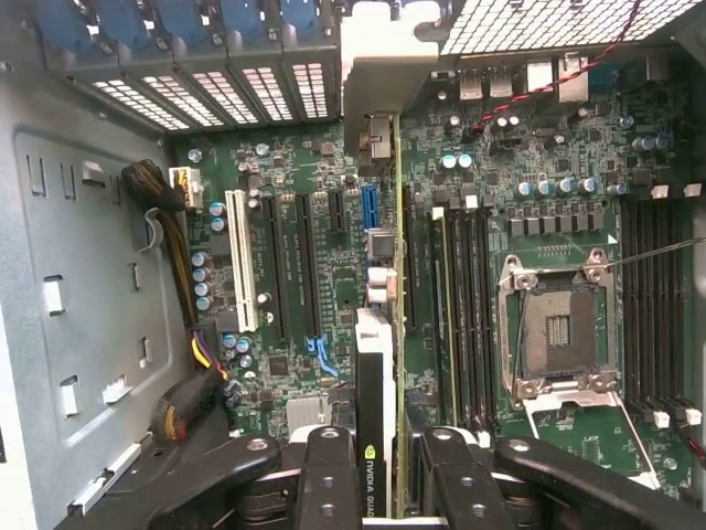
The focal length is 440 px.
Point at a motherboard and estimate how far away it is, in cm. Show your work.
Position in the image: (549, 339)
Edges: (194, 281), (692, 281)
Span in pixels = 692 - 194 = 498 px
Physical span ≈ 32.2 cm
Distance from the camera = focal length × physical span / span in pixels = 440 × 32.2 / 498 = 28.4 cm
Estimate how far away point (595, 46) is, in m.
0.233
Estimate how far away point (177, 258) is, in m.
0.259
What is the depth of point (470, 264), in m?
0.274
